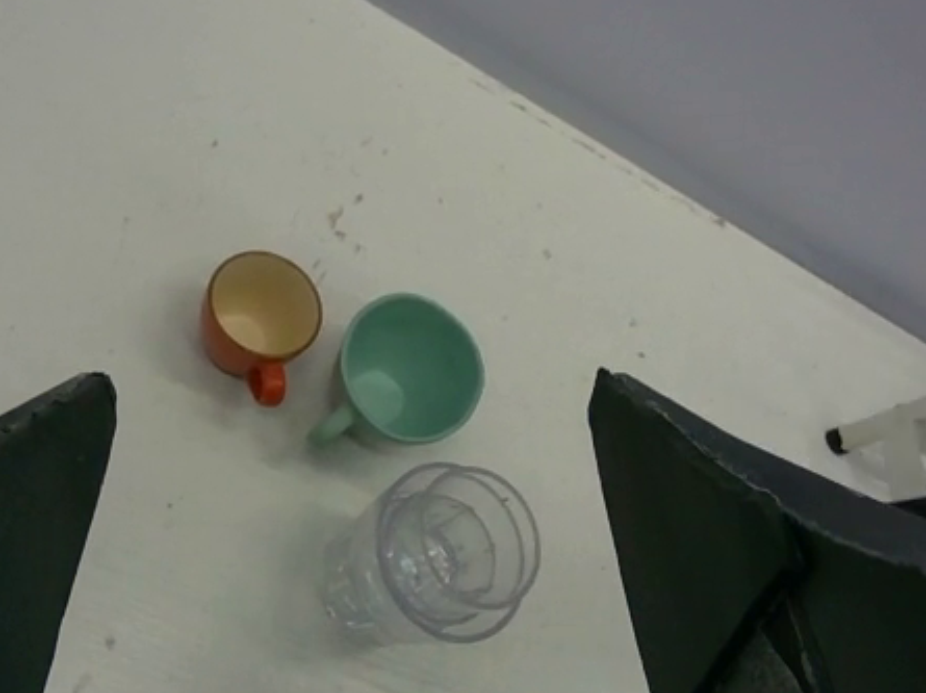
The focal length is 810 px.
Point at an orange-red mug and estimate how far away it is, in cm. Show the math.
Pixel: (263, 302)
Edge pixels: (228, 371), (289, 260)
Apparent span = √((289 - 228)² + (371 - 260)²) = 127 px
True span ≈ 7.0 cm
Distance from the camera = focal length · true span / apparent span = 810 · 7.0 / 127 = 44.6 cm
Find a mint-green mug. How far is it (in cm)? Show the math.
Pixel: (410, 363)
Edge pixels: (340, 360), (473, 408)
Apparent span = √((473 - 340)² + (408 - 360)²) = 141 px
True span ≈ 8.3 cm
Distance from the camera = focal length · true span / apparent span = 810 · 8.3 / 141 = 47.7 cm
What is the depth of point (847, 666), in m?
0.070
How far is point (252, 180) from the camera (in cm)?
54.0
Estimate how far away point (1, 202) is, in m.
0.450
